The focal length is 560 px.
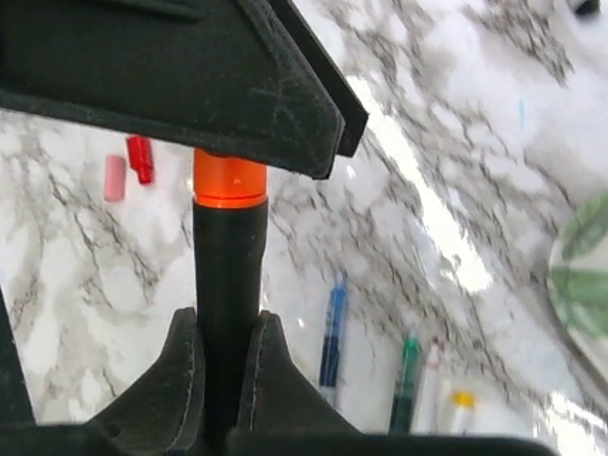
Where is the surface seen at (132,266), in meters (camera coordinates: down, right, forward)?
(0.025, -0.112, 0.355)

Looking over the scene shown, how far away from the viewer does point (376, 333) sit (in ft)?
0.995

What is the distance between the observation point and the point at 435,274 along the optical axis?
303 mm

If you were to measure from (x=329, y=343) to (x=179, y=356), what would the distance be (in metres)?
0.200

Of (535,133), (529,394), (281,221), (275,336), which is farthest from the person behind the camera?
(281,221)

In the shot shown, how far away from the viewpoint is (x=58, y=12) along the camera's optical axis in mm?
93

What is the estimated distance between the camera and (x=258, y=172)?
0.115 meters

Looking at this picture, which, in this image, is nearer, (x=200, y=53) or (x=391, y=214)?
(x=200, y=53)

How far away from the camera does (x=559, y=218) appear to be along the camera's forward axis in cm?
29.3

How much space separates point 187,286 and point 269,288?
0.178 feet

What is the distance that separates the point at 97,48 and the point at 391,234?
0.238 m

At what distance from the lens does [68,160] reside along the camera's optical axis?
391 millimetres

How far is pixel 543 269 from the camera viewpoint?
0.289m

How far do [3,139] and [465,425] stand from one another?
1.244 ft

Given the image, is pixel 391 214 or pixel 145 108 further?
pixel 391 214

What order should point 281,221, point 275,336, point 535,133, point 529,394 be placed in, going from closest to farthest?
point 275,336 → point 529,394 → point 535,133 → point 281,221

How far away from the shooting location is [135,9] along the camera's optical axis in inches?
3.65

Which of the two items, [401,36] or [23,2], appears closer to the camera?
[23,2]

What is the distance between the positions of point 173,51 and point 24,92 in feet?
0.093

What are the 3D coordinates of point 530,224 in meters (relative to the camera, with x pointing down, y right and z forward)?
(-0.002, 0.116, 0.296)

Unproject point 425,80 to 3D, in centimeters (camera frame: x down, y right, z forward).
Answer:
(-8.5, 7.0, 33.2)

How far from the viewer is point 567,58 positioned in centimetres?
31.3

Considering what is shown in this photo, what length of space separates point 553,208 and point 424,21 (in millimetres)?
134
